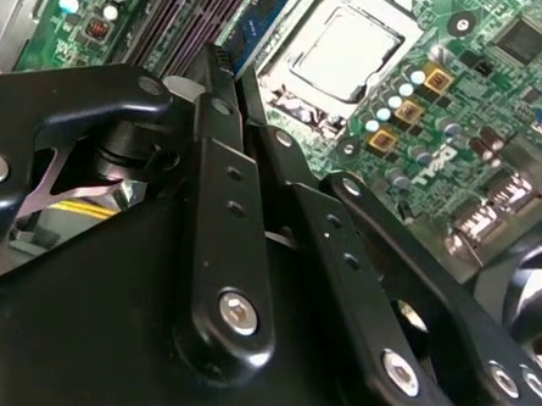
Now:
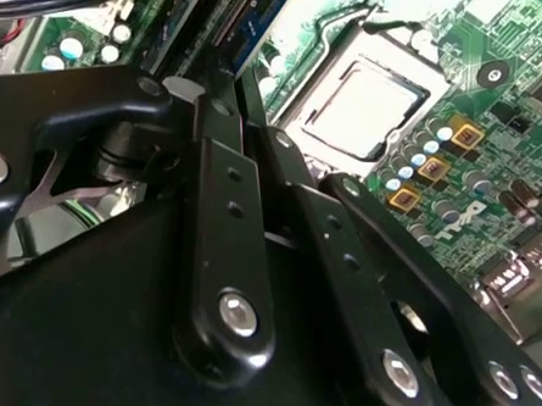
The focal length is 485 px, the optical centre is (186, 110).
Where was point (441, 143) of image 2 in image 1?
[415, 87]
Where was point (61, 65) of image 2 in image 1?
[76, 5]
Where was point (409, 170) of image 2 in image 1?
[387, 111]
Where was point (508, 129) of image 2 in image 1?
[475, 77]
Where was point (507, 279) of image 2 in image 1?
[476, 222]
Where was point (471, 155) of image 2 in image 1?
[443, 101]
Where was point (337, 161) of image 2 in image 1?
[323, 103]
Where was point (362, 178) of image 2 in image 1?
[344, 122]
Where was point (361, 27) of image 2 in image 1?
out of view
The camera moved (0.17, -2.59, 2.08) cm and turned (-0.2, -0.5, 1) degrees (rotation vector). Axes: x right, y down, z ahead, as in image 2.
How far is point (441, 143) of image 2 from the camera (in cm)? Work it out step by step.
In image 1: (415, 87)
Lens distortion: small
Without the rotation = (415, 87) rotated by (0.2, 0.5, -1) degrees = (420, 81)
Disparity in y = 81 − 143 = -62 px
Pixels from centre = 81 − 110 = -29 px
Depth = (focal length × move down − pixels from centre × move ahead) / disparity = (485 × (-2.59) − (-29) × 2.08) / (-62) = (-1256.15 − (-60.32)) / (-62) = -1195.83 / (-62) = 19.3 cm
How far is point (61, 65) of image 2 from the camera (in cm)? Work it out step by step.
In image 1: (76, 5)
Lens distortion: small
Without the rotation = (76, 5) rotated by (0.2, 0.5, -1) degrees = (79, 5)
Disparity in y = 5 − 65 = -60 px
Pixels from centre = 5 − 110 = -105 px
Depth = (focal length × move down − pixels from centre × move ahead) / disparity = (485 × (-2.59) − (-105) × 2.08) / (-60) = (-1256.15 − (-218.4)) / (-60) = -1037.75 / (-60) = 17.3 cm
